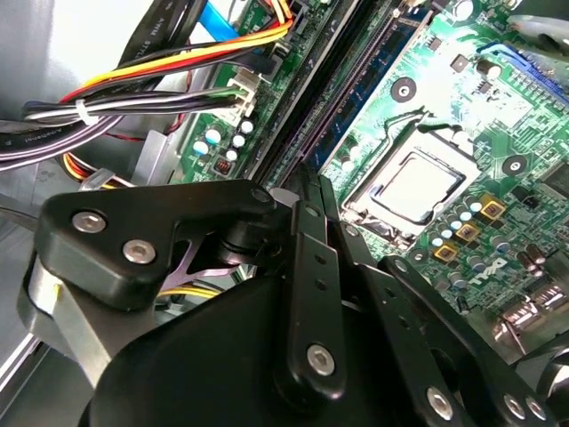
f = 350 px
Query: Which is further into the scene, the blue strip at (218, 27) or the square silver processor at (428, 169)?
Result: the square silver processor
Query: Tell me how far it is between the square silver processor at (428, 169) and the blue strip at (218, 27). Report lengths in cm. No need to be exact. Write numbers in words.
Result: twelve centimetres
